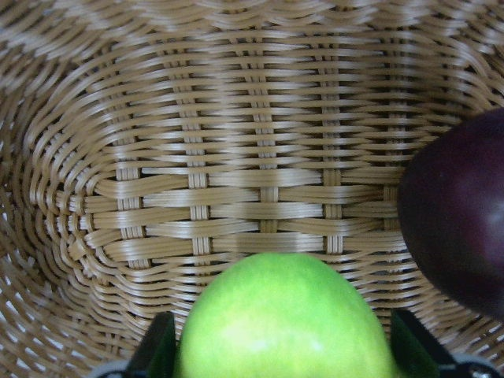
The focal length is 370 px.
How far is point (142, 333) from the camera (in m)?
0.201
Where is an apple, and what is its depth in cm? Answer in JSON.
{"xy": [279, 315], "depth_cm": 12.7}
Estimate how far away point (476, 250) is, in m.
0.125
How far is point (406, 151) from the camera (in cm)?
18.1
